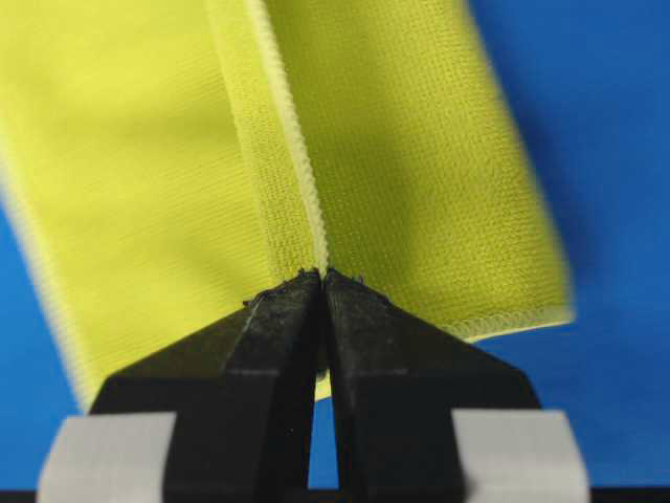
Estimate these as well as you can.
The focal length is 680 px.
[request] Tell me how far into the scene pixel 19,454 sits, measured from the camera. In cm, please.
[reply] It's roughly 25.0 centimeters from the lens.
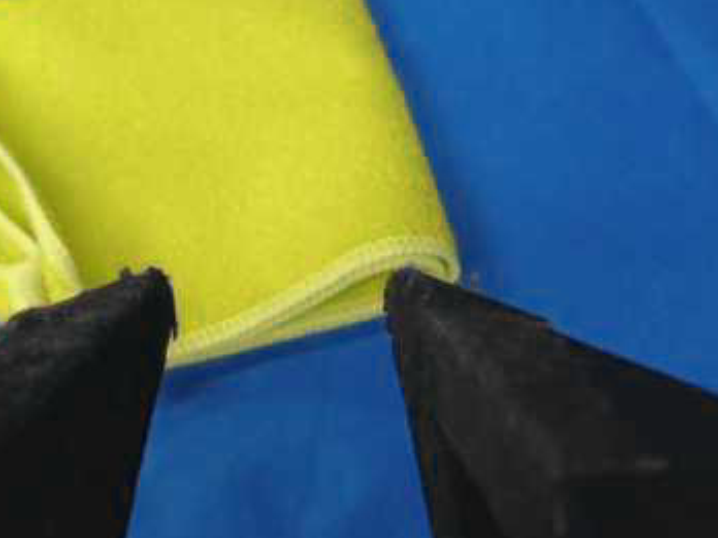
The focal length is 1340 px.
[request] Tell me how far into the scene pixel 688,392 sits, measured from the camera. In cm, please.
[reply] It's roughly 10.5 centimeters from the lens.
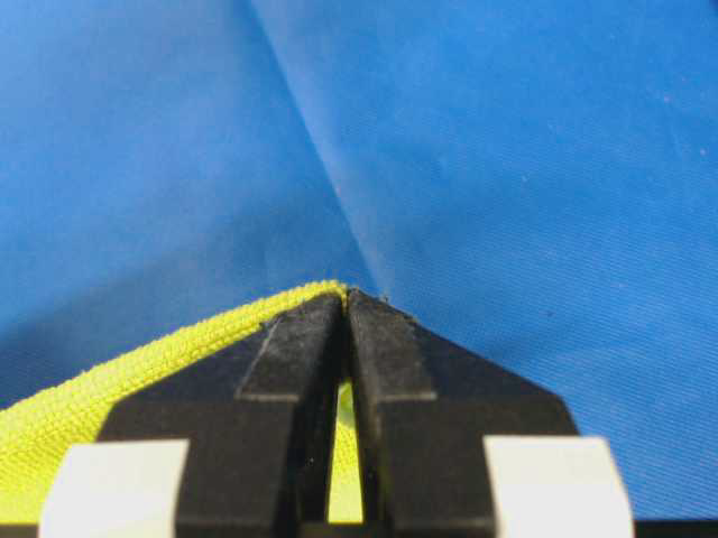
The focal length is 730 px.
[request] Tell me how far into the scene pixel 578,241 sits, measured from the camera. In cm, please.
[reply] It's roughly 25.7 centimeters from the lens.
